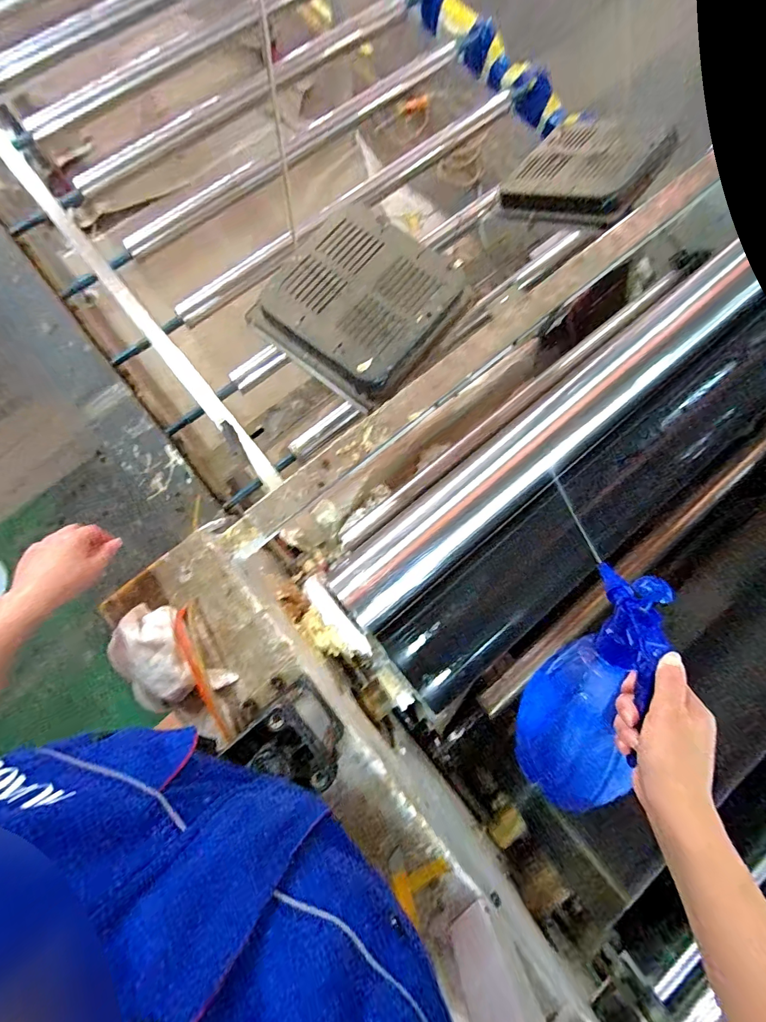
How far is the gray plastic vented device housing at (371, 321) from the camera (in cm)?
70.4
